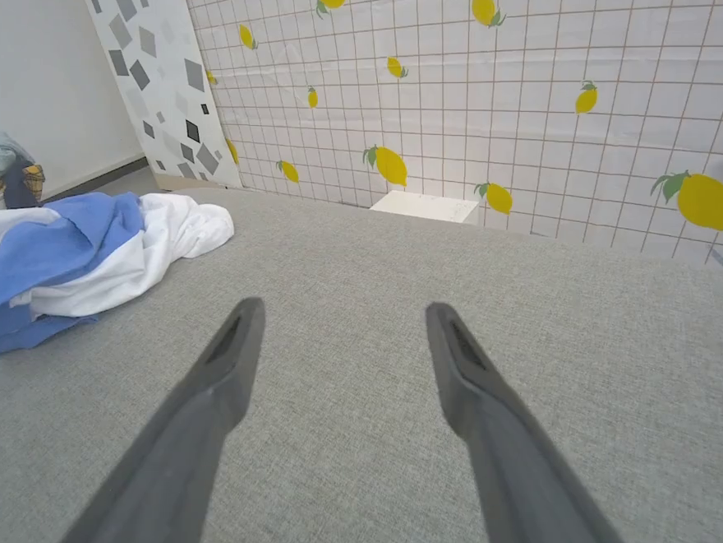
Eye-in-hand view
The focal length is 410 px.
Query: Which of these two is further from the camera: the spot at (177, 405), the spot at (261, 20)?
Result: spot at (261, 20)
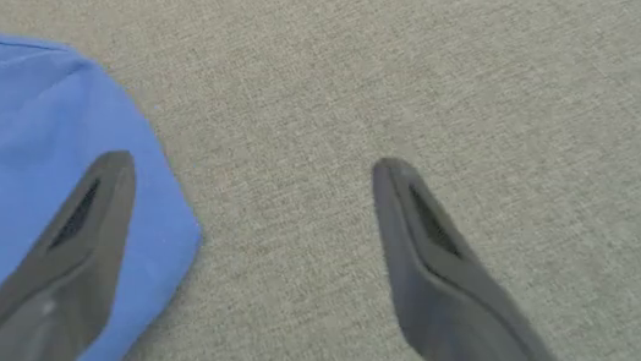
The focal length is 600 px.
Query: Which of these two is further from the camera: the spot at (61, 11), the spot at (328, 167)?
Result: spot at (61, 11)
